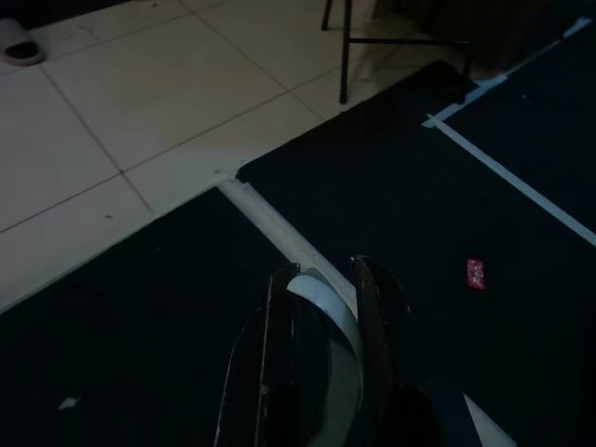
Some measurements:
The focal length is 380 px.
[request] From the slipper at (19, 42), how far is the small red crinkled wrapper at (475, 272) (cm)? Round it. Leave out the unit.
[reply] 140
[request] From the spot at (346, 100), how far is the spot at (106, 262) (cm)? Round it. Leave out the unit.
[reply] 78
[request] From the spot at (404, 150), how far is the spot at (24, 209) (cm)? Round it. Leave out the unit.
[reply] 95
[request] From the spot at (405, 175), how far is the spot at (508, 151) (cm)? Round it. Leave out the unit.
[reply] 34
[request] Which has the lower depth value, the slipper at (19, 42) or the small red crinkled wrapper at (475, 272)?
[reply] small red crinkled wrapper
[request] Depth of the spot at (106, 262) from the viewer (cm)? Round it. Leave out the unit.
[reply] 82
